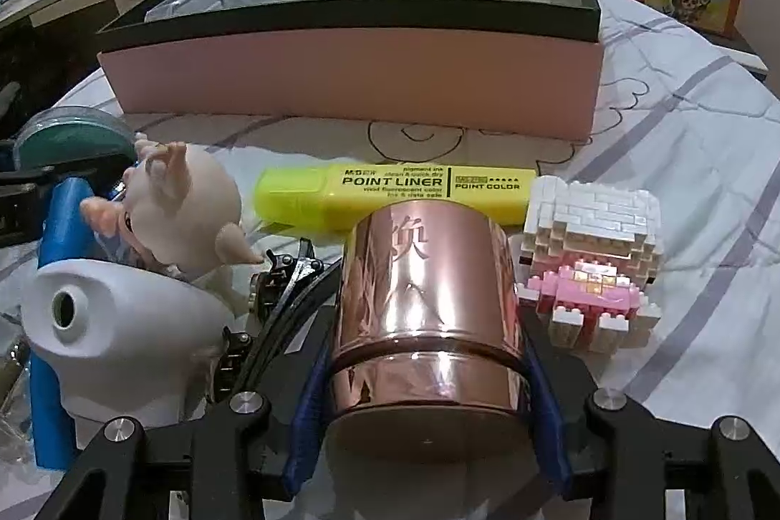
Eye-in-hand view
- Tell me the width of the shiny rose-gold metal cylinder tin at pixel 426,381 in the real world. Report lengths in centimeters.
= 3.9
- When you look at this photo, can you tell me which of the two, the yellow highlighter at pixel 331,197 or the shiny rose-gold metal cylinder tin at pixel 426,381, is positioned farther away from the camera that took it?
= yellow highlighter
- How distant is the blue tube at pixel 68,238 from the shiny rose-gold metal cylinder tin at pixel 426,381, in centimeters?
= 12.5
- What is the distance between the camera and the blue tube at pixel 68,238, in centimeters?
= 11.1
